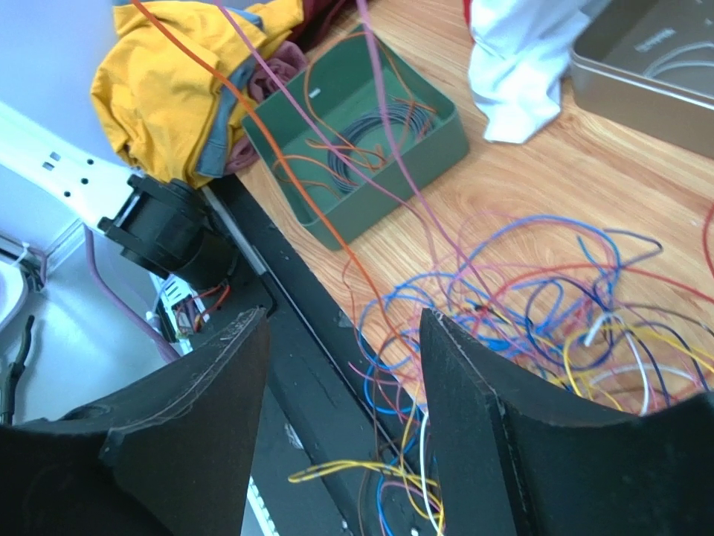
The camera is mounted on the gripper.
Prompt: How far does the camera sit from point (468, 98)? Tell me briefly.
Response: Point (468, 98) lies at roughly 0.514 m from the camera.

Prompt: Please tell me whether point (285, 318) or point (506, 297) is farther from the camera. Answer in a sentence.
Response: Of the pair point (285, 318) and point (506, 297), the one farther out is point (285, 318).

Prompt: At what distance from the camera does point (542, 249) appear? Answer in a sentence.
Response: The distance between the camera and point (542, 249) comes out to 0.409 m.

Prompt: Which sits further from the lens, point (622, 155) or point (190, 121)? Answer in a sentence.
Response: In this photo, of point (190, 121) and point (622, 155), the more distant one is point (190, 121).

